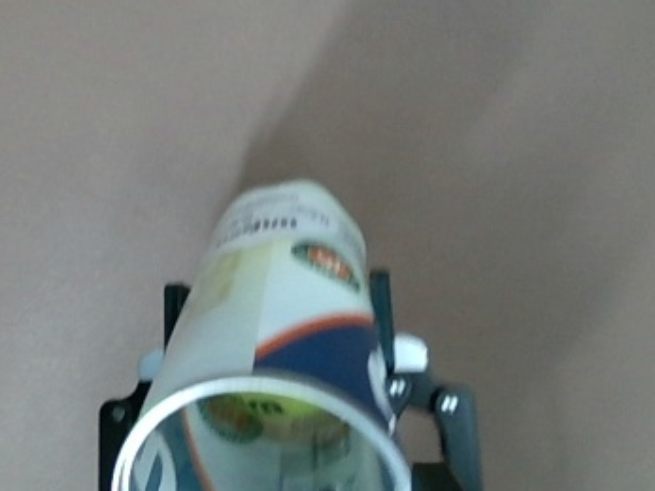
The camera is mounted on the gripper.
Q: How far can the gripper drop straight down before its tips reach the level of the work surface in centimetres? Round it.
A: roughly 22 cm
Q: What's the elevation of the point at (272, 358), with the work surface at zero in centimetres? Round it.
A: roughly 19 cm
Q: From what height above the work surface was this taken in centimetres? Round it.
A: roughly 35 cm
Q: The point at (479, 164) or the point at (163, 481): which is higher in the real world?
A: the point at (163, 481)
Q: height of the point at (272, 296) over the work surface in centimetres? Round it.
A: roughly 16 cm
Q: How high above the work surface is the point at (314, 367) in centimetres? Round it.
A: roughly 20 cm
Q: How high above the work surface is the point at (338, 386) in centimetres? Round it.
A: roughly 20 cm
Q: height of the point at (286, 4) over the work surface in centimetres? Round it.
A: roughly 0 cm
